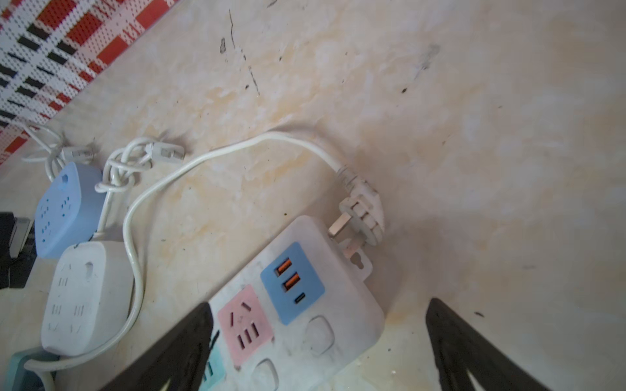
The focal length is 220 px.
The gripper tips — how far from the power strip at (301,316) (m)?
Approximately 0.043 metres.
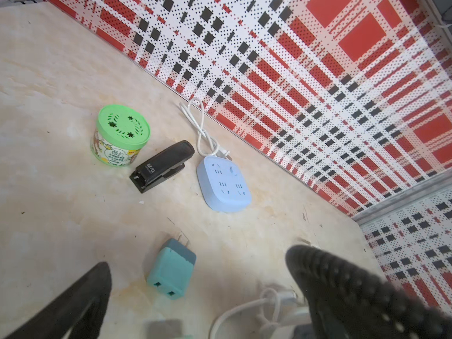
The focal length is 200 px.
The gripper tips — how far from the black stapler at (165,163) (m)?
Approximately 0.201 metres.
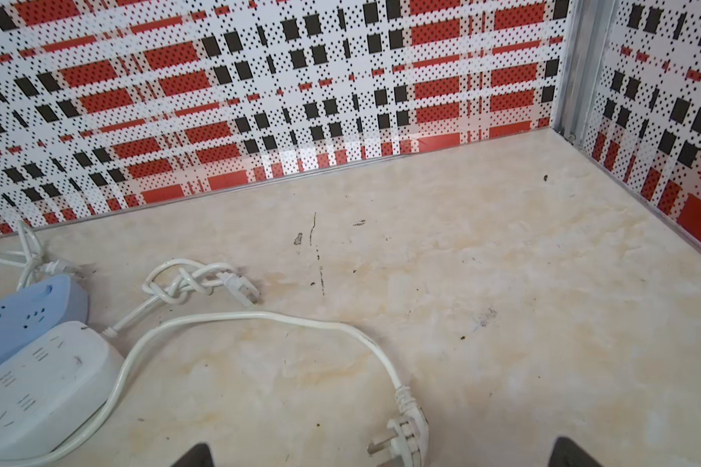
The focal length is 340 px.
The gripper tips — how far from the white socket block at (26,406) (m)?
Approximately 0.315 metres.
